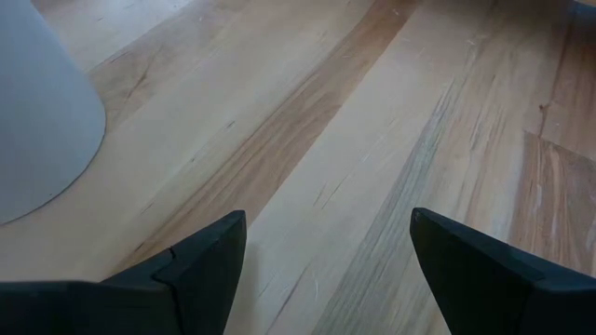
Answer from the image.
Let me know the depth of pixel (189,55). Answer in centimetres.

17.3 centimetres

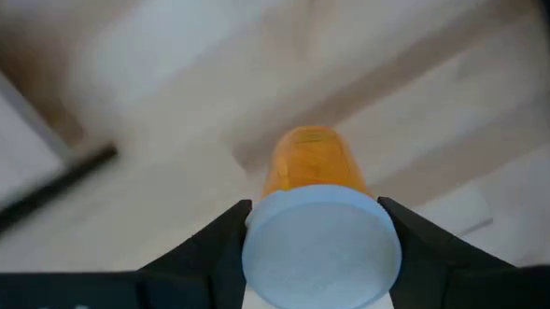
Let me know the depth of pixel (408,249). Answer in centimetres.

7.6 centimetres

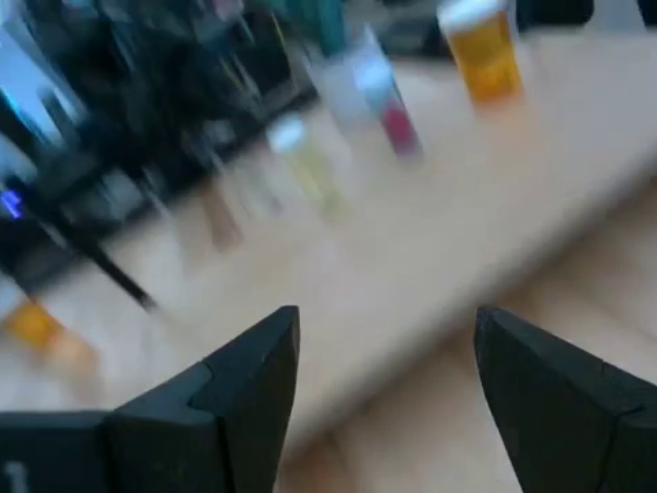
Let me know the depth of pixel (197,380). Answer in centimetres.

6.8 centimetres

